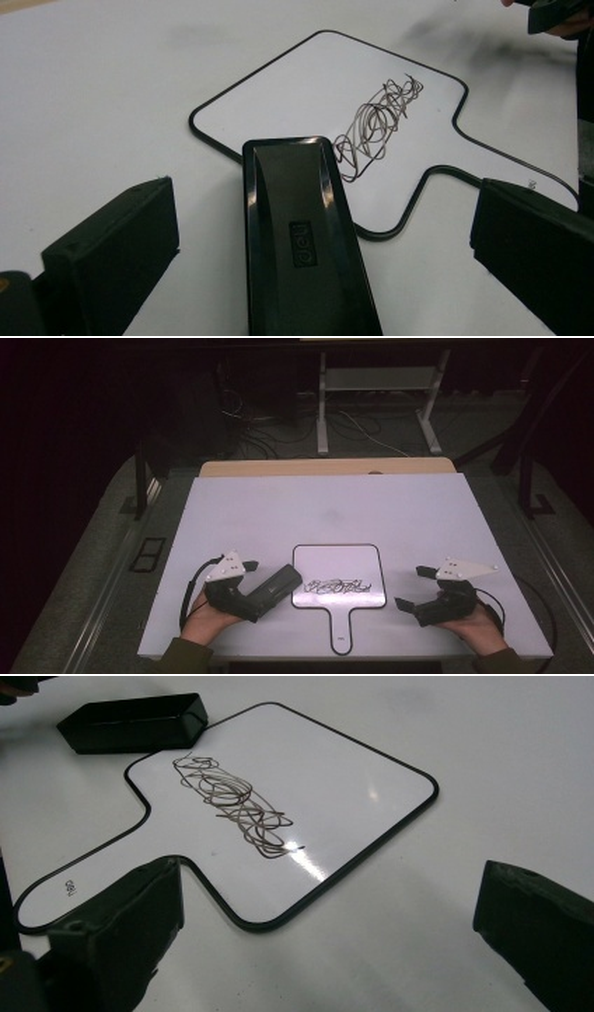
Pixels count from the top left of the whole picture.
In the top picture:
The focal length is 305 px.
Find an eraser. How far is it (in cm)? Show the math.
Pixel: (301, 237)
Endpoints: (247, 240), (355, 236)
Size in pixels = sqrt((355 - 247)^2 + (240 - 236)^2) = 108 px
True size ≈ 4.8 cm
Distance = focal length * true size / size in pixels = 305 * 4.8 / 108 = 13.6 cm
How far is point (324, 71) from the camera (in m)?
0.280
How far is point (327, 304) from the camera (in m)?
0.117
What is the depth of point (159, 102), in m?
0.232
